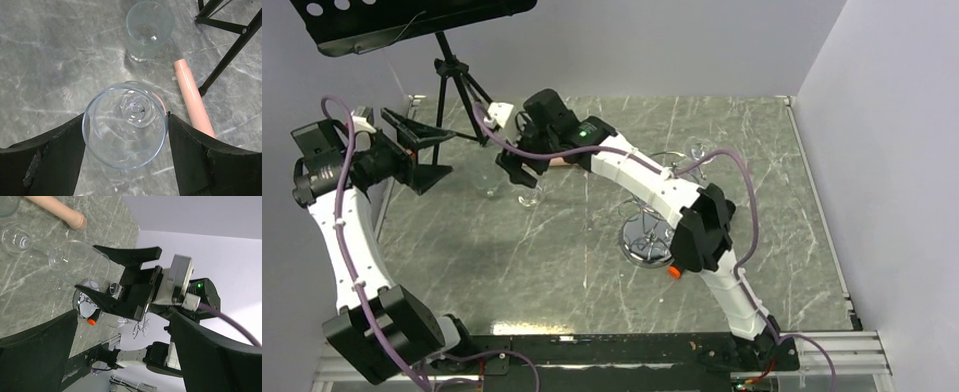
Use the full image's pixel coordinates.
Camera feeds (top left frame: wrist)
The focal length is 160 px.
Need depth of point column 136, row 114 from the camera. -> In this image, the depth of point column 136, row 114 is roughly 16.5 centimeters.
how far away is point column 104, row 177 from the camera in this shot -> From the lens, point column 104, row 177 is about 32.2 centimeters away.
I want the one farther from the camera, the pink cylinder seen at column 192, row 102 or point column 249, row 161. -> Comparing the pink cylinder seen at column 192, row 102 with point column 249, row 161, the object at greater depth is the pink cylinder seen at column 192, row 102.
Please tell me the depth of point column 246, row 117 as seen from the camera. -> Looking through the camera, point column 246, row 117 is about 35.0 centimeters away.
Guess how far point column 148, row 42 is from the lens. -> The estimated depth of point column 148, row 42 from the camera is 34.1 centimeters.
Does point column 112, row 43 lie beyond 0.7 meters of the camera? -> no
